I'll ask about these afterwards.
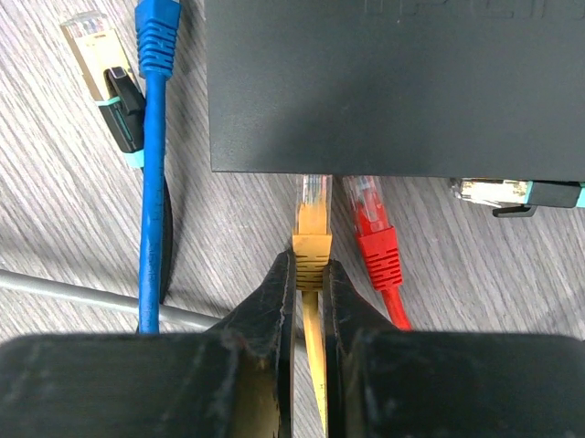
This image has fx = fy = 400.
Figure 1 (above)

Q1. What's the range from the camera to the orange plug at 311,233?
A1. 12.7 centimeters.

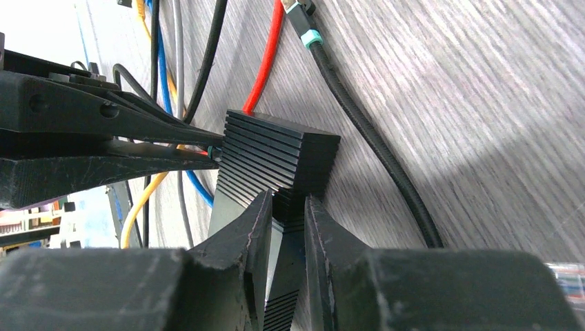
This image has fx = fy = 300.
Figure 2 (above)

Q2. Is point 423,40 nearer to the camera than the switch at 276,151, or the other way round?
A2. Point 423,40.

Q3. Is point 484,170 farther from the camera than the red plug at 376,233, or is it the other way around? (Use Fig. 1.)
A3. The red plug at 376,233.

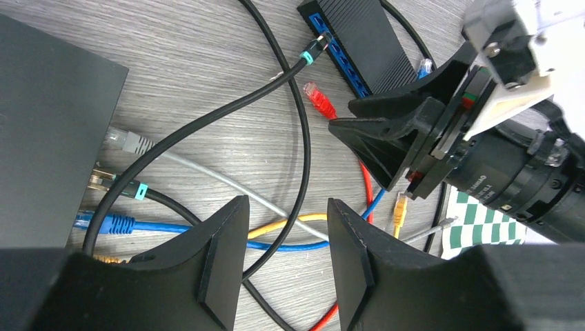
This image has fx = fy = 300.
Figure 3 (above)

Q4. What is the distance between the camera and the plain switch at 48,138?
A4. 16.5 centimeters.

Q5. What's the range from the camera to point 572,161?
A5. 17.1 centimeters.

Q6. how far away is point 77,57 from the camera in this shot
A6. 16.6 centimeters.

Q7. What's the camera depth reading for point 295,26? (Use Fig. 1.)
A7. 10.7 centimeters.

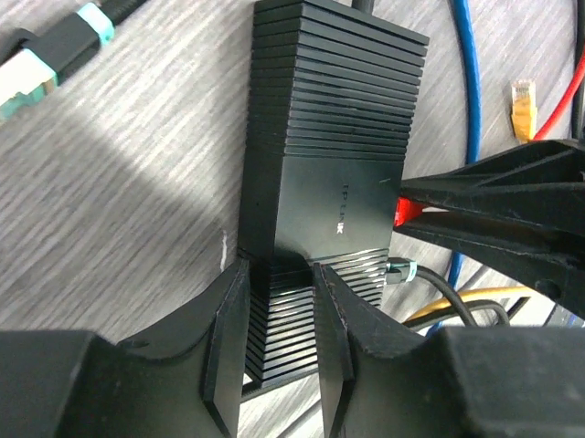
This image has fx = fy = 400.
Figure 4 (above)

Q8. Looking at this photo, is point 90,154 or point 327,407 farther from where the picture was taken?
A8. Point 90,154.

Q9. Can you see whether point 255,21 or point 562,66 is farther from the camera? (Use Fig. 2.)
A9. Point 255,21.

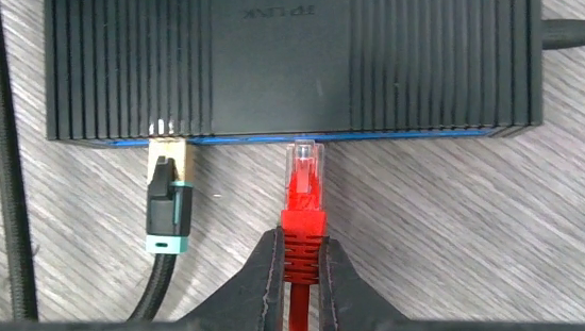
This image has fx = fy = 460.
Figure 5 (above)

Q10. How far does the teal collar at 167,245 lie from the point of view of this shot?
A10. 14.4 centimeters.

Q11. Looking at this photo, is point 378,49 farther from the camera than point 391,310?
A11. Yes.

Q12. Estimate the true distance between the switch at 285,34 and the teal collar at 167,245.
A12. 7.3 centimeters.

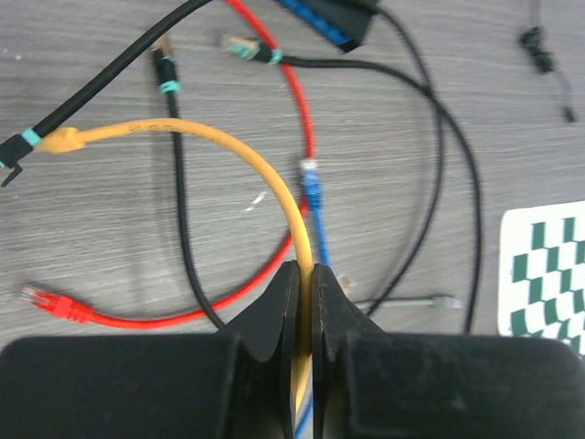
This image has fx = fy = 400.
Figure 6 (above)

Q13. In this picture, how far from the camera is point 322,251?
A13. 34.5 centimeters.

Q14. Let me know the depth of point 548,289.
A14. 53.1 centimeters.

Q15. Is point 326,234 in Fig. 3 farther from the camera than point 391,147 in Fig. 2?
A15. Yes.

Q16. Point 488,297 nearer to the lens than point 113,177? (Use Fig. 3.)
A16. Yes.

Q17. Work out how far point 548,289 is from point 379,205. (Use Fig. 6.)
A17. 33.3 centimeters.

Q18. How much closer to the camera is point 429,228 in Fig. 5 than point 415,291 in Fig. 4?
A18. 10.0 centimeters.

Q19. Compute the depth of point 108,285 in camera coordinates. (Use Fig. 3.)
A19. 4.1 centimeters.

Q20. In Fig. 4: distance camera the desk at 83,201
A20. 12.0 centimeters.

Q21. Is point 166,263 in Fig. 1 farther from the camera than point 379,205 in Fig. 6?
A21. No.

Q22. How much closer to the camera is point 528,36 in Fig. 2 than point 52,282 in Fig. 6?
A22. 16.4 centimeters.

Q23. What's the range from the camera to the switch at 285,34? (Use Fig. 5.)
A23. 13.1 centimeters.

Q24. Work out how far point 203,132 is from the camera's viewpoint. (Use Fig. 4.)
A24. 13.8 centimeters.

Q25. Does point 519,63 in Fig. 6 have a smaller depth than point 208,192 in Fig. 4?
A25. No.

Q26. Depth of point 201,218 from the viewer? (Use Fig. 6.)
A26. 30.0 centimeters.

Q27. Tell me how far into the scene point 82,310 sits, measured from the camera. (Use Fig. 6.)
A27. 26.1 centimeters.

